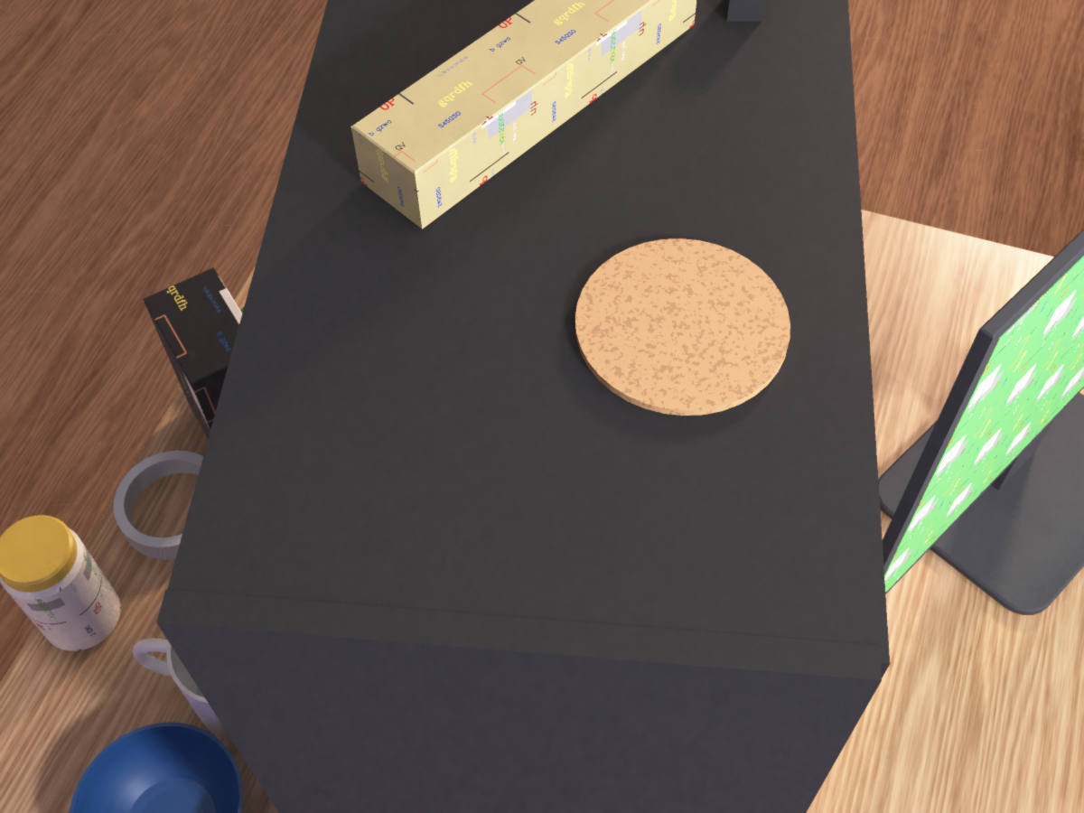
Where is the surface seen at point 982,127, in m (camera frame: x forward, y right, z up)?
(2.539, 0.872, 0.552)

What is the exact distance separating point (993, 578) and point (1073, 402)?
20.1 centimetres

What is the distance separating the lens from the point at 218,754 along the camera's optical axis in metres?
0.95

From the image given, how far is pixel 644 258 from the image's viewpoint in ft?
1.89

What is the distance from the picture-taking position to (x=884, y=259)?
4.090 ft

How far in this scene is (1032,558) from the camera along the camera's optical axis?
1.06 meters

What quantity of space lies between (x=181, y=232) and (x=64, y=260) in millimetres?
217

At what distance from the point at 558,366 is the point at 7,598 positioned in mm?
1709

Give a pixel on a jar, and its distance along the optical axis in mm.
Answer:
[57,583], 944 mm

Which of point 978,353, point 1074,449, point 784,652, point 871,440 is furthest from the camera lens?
point 1074,449

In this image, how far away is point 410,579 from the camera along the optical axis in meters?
0.49

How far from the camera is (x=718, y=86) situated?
64.1 centimetres

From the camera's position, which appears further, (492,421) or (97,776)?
(97,776)

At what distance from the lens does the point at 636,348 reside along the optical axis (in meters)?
0.55

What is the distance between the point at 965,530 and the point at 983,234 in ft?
4.79

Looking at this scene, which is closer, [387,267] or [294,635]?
[294,635]

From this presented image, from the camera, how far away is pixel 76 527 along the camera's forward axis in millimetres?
2069

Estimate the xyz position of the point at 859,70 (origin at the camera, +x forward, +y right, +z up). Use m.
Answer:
(2.633, 0.652, 0.691)
